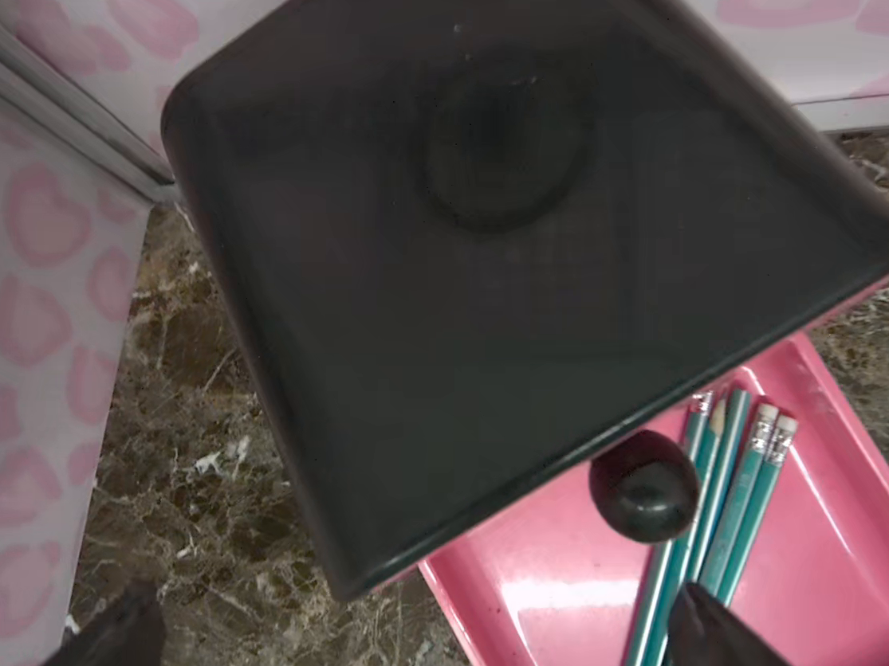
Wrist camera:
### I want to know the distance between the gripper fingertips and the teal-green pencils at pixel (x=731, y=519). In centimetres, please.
Approximately 19.2 centimetres

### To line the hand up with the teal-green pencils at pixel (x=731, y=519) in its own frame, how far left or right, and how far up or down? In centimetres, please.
Right 13.6 centimetres and down 8.9 centimetres

